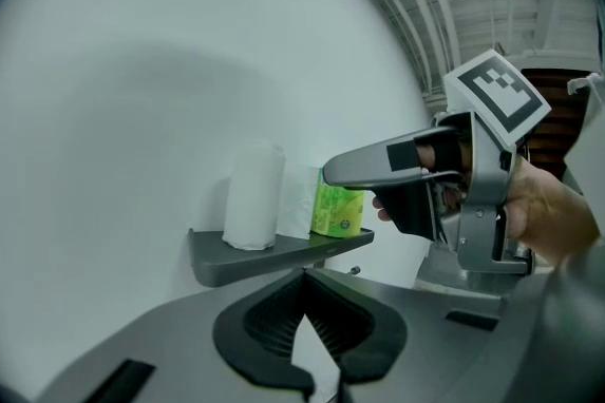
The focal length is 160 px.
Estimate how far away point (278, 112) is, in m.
0.233
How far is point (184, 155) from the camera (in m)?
0.153
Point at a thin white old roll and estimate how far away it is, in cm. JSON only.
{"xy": [251, 219], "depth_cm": 14.3}
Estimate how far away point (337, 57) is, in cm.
33.2
